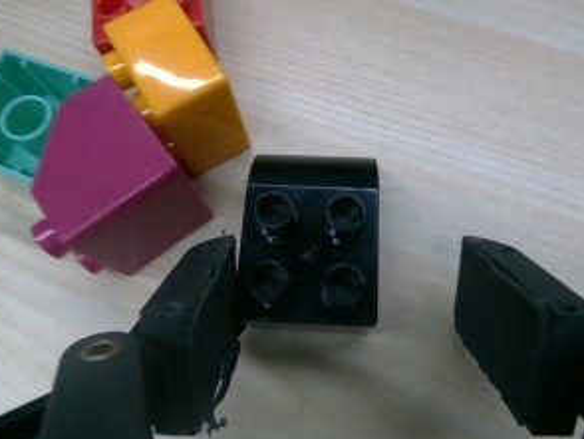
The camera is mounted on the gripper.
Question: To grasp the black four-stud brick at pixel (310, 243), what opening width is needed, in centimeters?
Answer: 2.9 cm or so.

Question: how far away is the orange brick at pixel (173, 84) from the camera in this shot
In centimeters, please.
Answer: Estimated at 10.0 cm.

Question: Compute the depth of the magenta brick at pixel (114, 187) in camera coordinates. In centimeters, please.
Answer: 9.4 cm or so.

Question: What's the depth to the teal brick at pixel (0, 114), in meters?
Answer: Looks like 0.119 m.

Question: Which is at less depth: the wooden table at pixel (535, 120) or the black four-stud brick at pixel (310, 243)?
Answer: That's the black four-stud brick.

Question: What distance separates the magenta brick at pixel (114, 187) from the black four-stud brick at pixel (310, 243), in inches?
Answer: I'd say 1.8 in.

